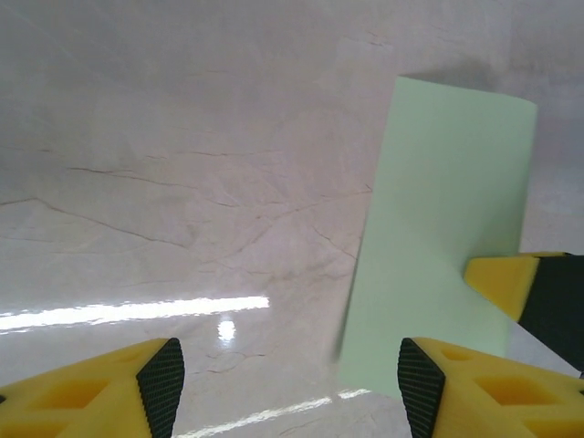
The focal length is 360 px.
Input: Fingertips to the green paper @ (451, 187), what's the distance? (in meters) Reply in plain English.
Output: approx 0.178 m
